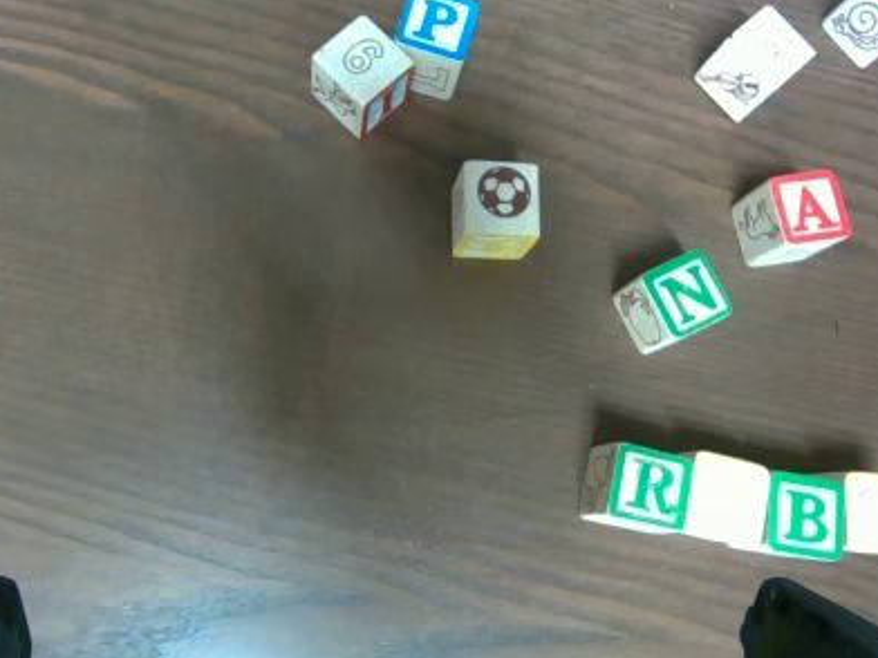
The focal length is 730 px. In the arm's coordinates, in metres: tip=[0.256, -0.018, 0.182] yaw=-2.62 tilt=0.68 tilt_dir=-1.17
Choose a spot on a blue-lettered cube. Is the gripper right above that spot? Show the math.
Blue-lettered cube: at (442, 14)
Where the gripper would land: (323, 556)
Gap right in the image ≈ 0.041 m
Gap up in the image ≈ 0.216 m
Image right, in the arm's axes = (cos(yaw), sin(yaw)) = (cos(-2.62), sin(-2.62)) = (-0.867, -0.498)
Image up, in the arm's axes = (-sin(yaw), cos(yaw)) = (0.498, -0.867)
Move = gap right × image right + gap up × image up = 0.041 × (-0.867, -0.498) + 0.216 × (0.498, -0.867) = (0.072, -0.208) m
New position = tip + move = (0.256, -0.018) + (0.072, -0.208) = (0.328, -0.226) m
Length of the move = √(0.072² + (-0.208)²) = 0.220 m
Lined up (within 0.02 m)? 0.220 ≥ 0.02, so no
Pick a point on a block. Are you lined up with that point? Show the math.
Block: at (764, 52)
Where the gripper would land: (323, 556)
Gap right in the image ≈ 0.179 m
Gap up in the image ≈ 0.210 m
Image right, in the arm's axes = (cos(yaw), sin(yaw)) = (cos(-2.62), sin(-2.62)) = (-0.867, -0.498)
Image up, in the arm's axes = (-sin(yaw), cos(yaw)) = (0.498, -0.867)
Move = gap right × image right + gap up × image up = 0.179 × (-0.867, -0.498) + 0.210 × (0.498, -0.867) = (-0.051, -0.271) m
New position = tip + move = (0.256, -0.018) + (-0.051, -0.271) = (0.205, -0.289) m
Length of the move = √((-0.051)² + (-0.271)²) = 0.276 m
Lined up (within 0.02 m)? 0.276 ≥ 0.02, so no
